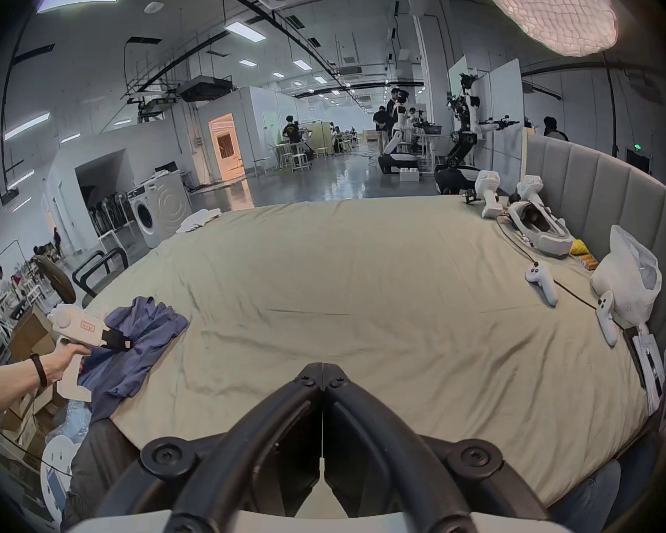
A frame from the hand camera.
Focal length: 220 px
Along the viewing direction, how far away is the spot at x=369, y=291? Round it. 47 cm
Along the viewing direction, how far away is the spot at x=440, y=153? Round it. 371 cm
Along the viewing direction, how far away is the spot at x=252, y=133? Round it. 580 cm
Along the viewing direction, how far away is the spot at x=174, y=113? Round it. 491 cm
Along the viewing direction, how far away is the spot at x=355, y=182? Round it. 351 cm
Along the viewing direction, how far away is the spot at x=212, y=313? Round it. 46 cm
